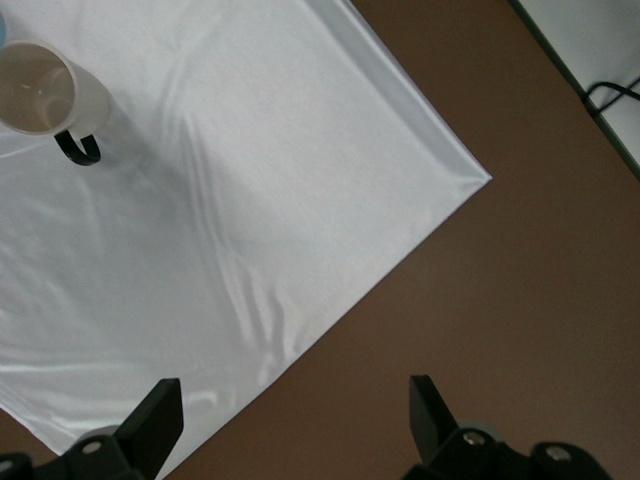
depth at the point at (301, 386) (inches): 21.8
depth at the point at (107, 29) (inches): 18.2
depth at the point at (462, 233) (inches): 21.6
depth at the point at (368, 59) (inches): 19.7
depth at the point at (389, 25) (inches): 19.6
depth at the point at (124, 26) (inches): 18.3
